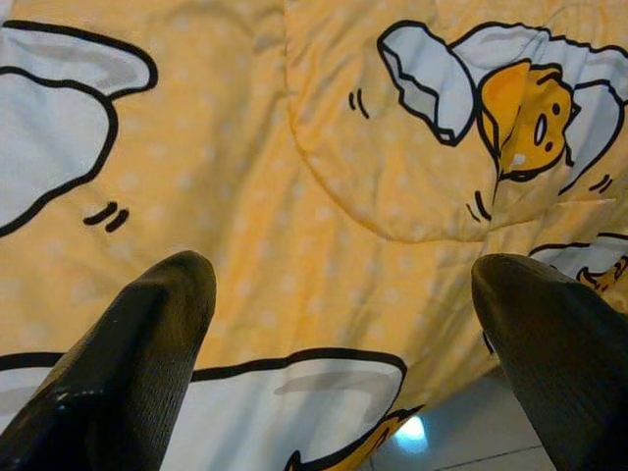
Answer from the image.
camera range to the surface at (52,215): 0.198 m
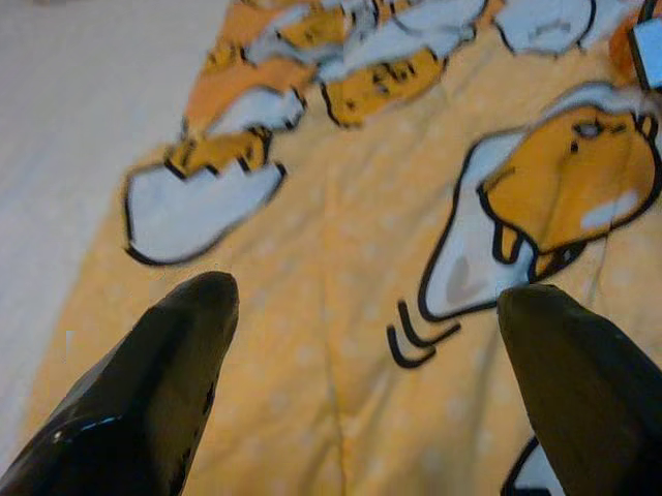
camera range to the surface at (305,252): 0.264 m
